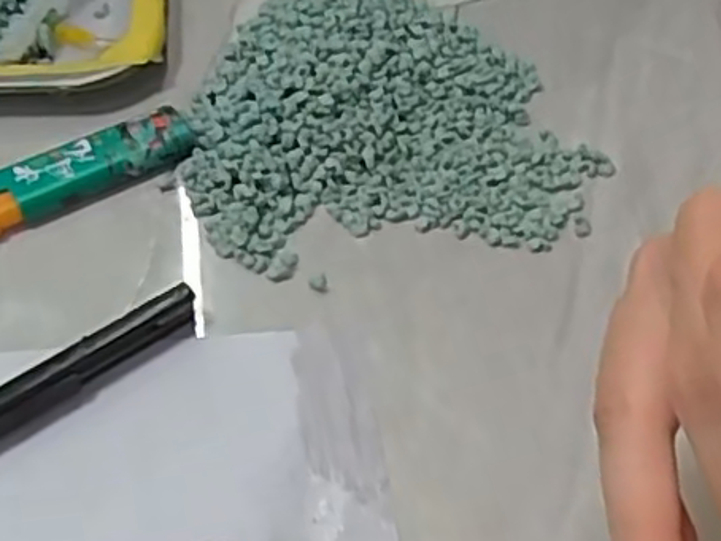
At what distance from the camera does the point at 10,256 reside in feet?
1.046

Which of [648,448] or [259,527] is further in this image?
[259,527]

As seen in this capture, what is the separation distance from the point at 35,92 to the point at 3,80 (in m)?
0.012

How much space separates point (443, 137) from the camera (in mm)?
364

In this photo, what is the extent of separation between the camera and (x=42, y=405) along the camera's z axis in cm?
27.8

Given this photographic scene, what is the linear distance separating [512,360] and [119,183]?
0.149m

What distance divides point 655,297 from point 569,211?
139 millimetres

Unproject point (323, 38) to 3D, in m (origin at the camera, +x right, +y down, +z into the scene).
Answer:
(-0.015, -0.091, 0.377)

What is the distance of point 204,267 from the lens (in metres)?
0.322

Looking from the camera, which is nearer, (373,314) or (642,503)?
(642,503)

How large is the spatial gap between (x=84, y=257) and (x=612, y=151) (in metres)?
0.202

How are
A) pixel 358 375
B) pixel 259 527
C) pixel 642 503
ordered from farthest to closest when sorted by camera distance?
pixel 358 375 > pixel 259 527 > pixel 642 503

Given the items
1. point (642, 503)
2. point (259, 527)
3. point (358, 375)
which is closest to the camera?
point (642, 503)

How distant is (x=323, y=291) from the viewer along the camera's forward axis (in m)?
0.319

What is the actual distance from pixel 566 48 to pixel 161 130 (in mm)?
179

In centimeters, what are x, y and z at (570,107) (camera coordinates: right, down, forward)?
(8.5, -6.6, 39.3)

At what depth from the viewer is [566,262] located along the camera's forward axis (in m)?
0.335

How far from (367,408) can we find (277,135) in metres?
0.106

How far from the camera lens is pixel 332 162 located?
0.345 m

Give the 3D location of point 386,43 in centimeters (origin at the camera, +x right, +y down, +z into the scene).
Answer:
(1.0, -9.0, 37.9)

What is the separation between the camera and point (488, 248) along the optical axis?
33.7 cm

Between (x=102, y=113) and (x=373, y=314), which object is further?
(x=102, y=113)

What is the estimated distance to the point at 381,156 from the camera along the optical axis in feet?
1.155
